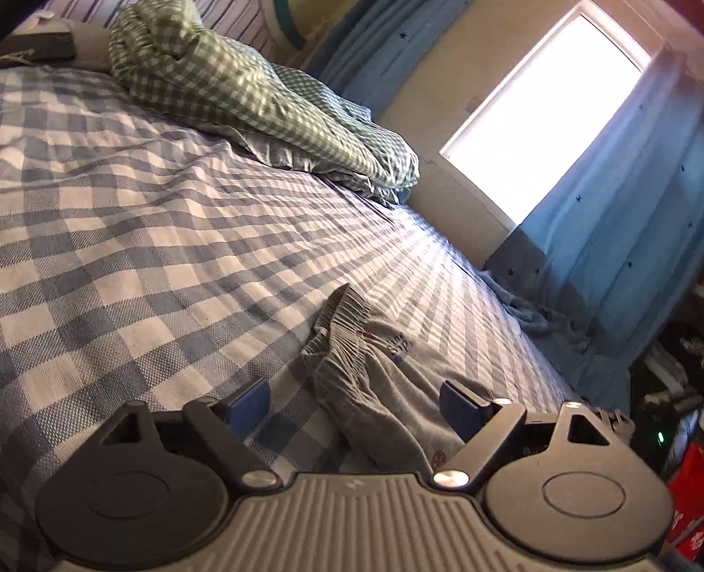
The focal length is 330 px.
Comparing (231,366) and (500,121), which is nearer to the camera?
(231,366)

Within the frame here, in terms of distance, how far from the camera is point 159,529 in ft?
0.13

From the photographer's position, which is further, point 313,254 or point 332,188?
point 332,188

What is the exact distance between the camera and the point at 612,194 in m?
1.09

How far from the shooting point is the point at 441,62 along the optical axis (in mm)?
1166

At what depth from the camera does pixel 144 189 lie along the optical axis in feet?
0.67

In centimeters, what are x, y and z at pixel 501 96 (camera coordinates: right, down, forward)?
(68.8, -98.4, 120.1)

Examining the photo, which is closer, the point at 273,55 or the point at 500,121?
the point at 273,55

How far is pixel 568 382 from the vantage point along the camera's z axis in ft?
3.29

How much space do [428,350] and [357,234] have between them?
0.919 ft

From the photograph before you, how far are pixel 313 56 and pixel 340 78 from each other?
7.53 inches

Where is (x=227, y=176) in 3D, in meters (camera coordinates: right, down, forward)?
(-0.152, -0.151, 0.343)

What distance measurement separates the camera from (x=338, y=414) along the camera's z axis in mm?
164

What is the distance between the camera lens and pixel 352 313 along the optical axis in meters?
0.24

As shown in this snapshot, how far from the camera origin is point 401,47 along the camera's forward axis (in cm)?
108.8

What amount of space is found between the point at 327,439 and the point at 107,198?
20.8 cm

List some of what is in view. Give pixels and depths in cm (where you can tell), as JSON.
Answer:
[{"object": "red bag", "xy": [686, 505]}, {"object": "bright window", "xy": [549, 110]}, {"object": "blue checked bed", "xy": [154, 246], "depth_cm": 16.1}]

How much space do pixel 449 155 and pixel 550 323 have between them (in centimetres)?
89.1
